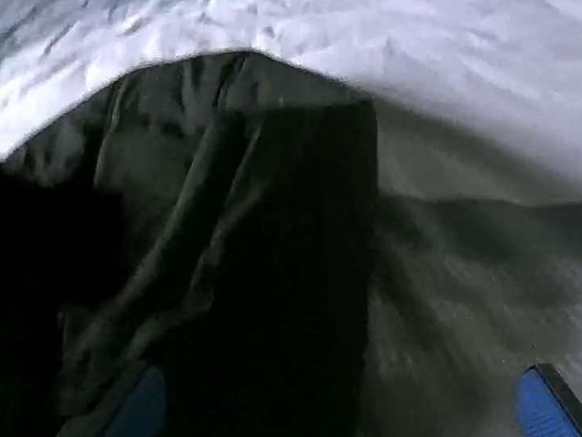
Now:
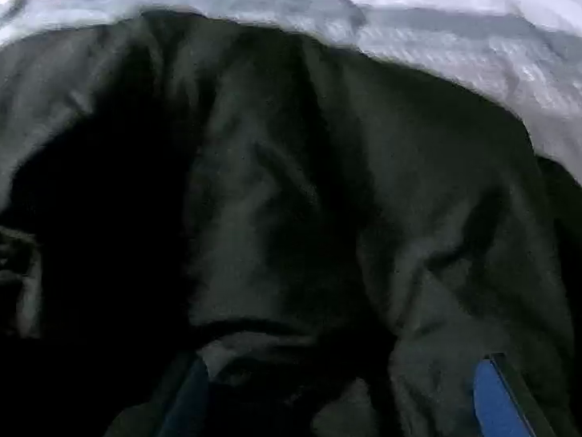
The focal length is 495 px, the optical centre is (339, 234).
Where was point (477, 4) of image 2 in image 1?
hidden
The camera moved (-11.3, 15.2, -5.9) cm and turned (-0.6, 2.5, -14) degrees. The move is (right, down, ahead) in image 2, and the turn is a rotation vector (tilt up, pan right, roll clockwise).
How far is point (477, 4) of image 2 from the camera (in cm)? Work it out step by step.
In image 1: hidden, so can't triangulate
Depth ≈ 36.3 cm
